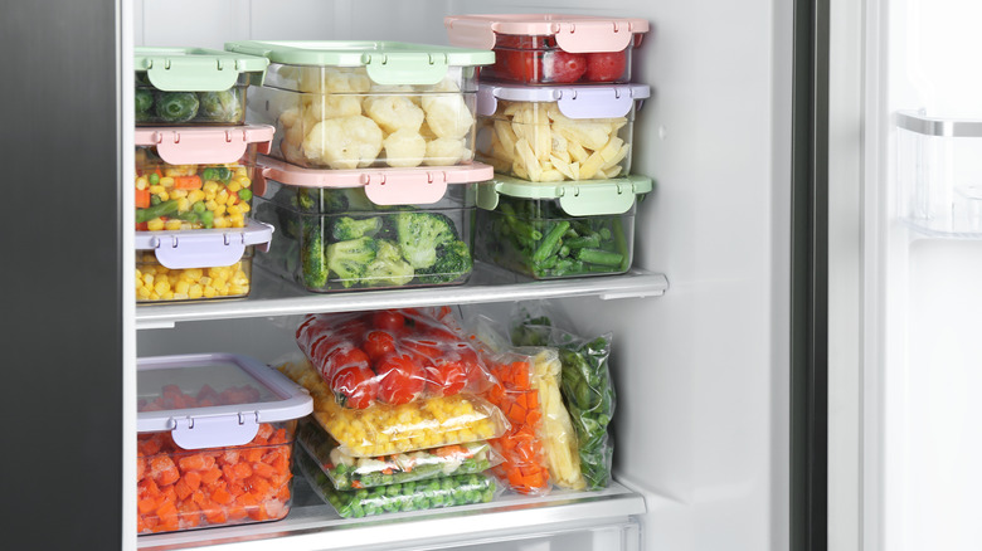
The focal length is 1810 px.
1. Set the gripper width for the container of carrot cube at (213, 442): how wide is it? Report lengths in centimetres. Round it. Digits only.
14
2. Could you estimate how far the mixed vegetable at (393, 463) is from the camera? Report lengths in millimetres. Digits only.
1429
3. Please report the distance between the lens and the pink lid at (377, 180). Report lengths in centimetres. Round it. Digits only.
136
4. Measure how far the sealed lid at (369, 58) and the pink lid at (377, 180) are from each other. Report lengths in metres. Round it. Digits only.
0.09
